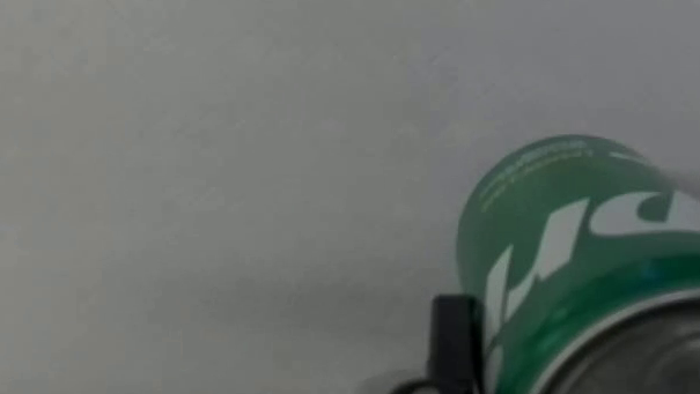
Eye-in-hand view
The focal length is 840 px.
1. What's the camera's distance to point [347, 148]? Tell me briefly.
The camera sees point [347, 148] at a depth of 10.0 inches.
2. Work out how far point [256, 93] is from the camera's viewpoint. Tell me briefly.
The camera is separated from point [256, 93] by 10.0 inches.
3. How far does the camera sit from point [405, 266]? Tell me briefly.
Relative to the camera, point [405, 266] sits at a depth of 10.3 inches.
4. For this image, determine the depth of point [83, 354]. Tell me briefly.
Point [83, 354] appears at a camera distance of 11.0 inches.
5. Range to point [289, 20]? Tell me briefly.
In camera coordinates, point [289, 20] has a depth of 9.8 inches.
6. What's the distance to point [376, 258] from the camera position? Tell me briefly.
The depth of point [376, 258] is 10.3 inches.
